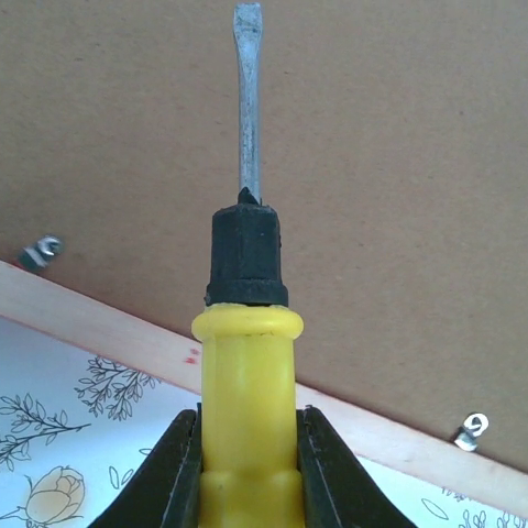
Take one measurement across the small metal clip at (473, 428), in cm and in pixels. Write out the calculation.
True span: about 1.6 cm
Opposite edges: (462, 448), (482, 414)
Span in the image = sqrt((482 - 462)^2 + (448 - 414)^2) = 39 px
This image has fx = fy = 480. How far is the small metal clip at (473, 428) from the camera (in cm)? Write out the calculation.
Depth = focal length * true span / span in the image = 480 * 1.6 / 39 = 19.7 cm
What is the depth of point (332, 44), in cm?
20.9
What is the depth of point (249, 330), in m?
0.075
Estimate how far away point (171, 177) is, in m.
0.176
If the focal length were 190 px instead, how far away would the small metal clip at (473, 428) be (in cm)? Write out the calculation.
Depth = focal length * true span / span in the image = 190 * 1.6 / 39 = 7.8 cm
